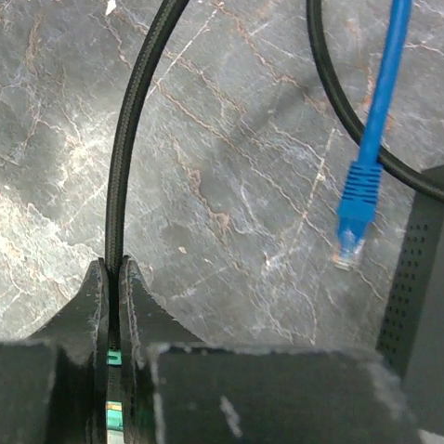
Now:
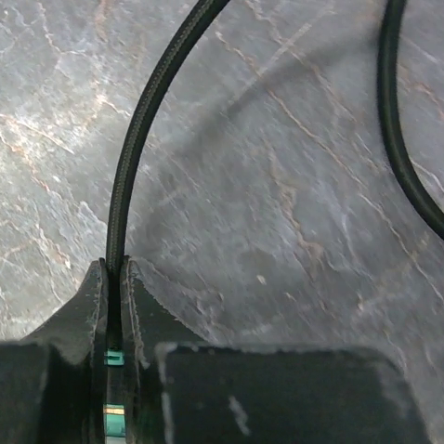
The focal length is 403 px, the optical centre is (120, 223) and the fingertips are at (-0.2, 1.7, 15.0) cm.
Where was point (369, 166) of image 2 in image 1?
[255, 145]
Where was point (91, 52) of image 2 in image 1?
[25, 84]
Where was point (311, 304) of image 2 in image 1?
[226, 265]
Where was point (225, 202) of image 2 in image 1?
[144, 189]
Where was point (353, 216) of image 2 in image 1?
[249, 187]
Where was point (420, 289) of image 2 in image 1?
[314, 241]
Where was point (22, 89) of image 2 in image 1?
out of view
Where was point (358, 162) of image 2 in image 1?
[246, 142]
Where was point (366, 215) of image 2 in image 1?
[260, 185]
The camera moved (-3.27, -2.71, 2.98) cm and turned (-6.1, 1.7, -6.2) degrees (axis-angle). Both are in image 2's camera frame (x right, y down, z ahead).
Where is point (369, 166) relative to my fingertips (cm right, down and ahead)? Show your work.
Same point in image 1: (255, 145)
Lens distortion: small
Corrected for the turn = (255, 145) rotated by (6.1, -1.7, 6.2) degrees = (255, 115)
Parallax in x = 255 - 369 = -114 px
Pixels from centre = 255 - 120 = 135 px
Depth = (focal length * move right - pixels from centre * move ahead) / parallax = (403 * (-3.27) - 135 * 2.98) / (-114) = (-1317.81 - 402.3) / (-114) = -1720.11 / (-114) = 15.1 cm
Right of the camera = (x - centre x) * depth / focal length = (369 - 120) * 15.1 / 403 = 9.3 cm
Down from the camera = (y - centre y) * depth / focal length = (166 - 223) * 15.1 / 403 = -2.1 cm
Offset = (right, down, depth) - fingertips = (9.3, -2.1, 15.1) - (-0.2, 1.7, 15.0) = (9.5, -3.8, 0.1) cm
Would closing now pinch that exact spot? no
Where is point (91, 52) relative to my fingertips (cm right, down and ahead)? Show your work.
Same point in image 1: (25, 84)
Lens distortion: small
Corrected for the turn = (25, 84) rotated by (6.1, -1.7, 6.2) degrees = (26, 22)
Parallax in x = 26 - 91 = -65 px
Pixels from centre = 26 - 120 = -94 px
Depth = (focal length * move right - pixels from centre * move ahead) / parallax = (403 * (-3.27) - (-94) * 2.98) / (-65) = (-1317.81 - (-280.12)) / (-65) = -1037.69 / (-65) = 16.0 cm
Right of the camera = (x - centre x) * depth / focal length = (91 - 120) * 16.0 / 403 = -1.2 cm
Down from the camera = (y - centre y) * depth / focal length = (52 - 223) * 16.0 / 403 = -6.8 cm
Offset = (right, down, depth) - fingertips = (-1.2, -6.8, 16.0) - (-0.2, 1.7, 15.0) = (-1.0, -8.5, 1.0) cm
Would closing now pinch that exact spot? no
